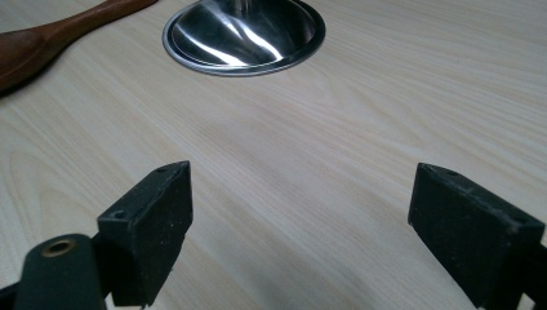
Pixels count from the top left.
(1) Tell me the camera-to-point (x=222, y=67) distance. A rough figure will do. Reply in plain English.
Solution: I'd say 22 cm.
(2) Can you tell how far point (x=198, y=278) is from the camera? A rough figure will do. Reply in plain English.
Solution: I'd say 13 cm.
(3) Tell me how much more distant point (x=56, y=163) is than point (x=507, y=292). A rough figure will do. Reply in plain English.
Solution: 10 cm, approximately.
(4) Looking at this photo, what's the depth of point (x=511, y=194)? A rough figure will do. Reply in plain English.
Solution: Somewhere near 15 cm.
